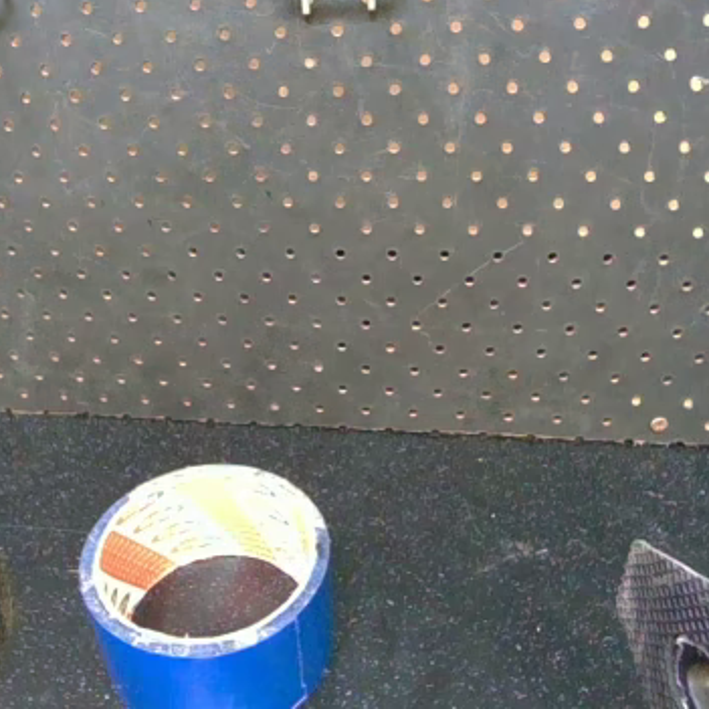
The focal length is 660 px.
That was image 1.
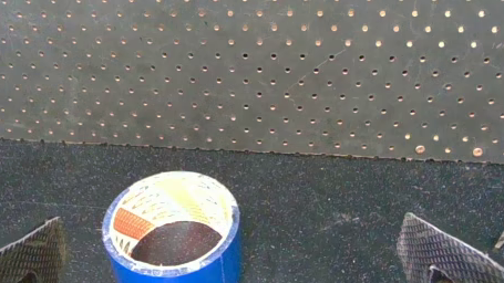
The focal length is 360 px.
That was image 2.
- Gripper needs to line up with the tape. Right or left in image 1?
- left
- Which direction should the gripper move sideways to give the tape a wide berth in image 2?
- right
